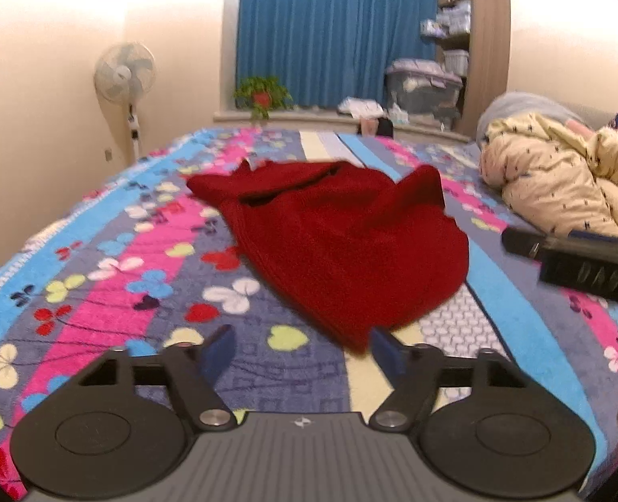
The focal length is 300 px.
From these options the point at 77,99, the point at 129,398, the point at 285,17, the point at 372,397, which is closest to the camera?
the point at 129,398

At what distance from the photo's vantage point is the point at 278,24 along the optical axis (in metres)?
2.06

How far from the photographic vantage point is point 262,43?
6.984ft

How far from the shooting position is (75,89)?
120.9 centimetres

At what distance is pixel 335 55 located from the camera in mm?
2262

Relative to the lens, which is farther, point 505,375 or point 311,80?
point 311,80

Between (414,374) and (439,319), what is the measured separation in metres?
0.27

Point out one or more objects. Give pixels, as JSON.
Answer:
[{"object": "small dark red knitted garment", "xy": [338, 239]}, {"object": "patterned bedspread", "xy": [113, 279]}]

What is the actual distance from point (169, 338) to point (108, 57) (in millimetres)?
1928

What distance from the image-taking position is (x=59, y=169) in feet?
4.33

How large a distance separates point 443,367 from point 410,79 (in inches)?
94.05

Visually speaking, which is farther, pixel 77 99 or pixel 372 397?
pixel 77 99

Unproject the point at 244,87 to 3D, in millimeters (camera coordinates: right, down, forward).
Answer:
(-514, -1318, 2103)

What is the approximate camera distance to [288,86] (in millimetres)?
2362

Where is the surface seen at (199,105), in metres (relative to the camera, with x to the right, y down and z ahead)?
(-0.763, -1.025, 1.815)

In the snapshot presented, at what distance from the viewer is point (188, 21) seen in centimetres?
146.5

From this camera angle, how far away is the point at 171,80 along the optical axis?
1.66 metres

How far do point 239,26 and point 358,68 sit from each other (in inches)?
44.74
